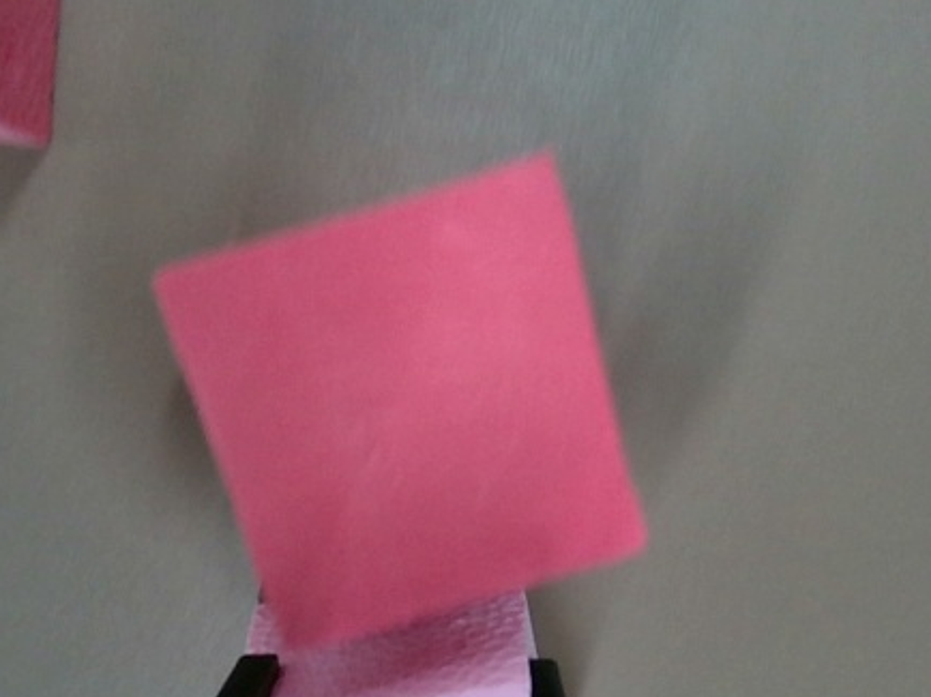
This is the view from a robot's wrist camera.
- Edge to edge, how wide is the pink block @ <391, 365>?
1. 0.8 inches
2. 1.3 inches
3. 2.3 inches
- 3.
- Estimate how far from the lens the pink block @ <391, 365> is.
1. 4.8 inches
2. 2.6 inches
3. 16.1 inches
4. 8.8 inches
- 1.
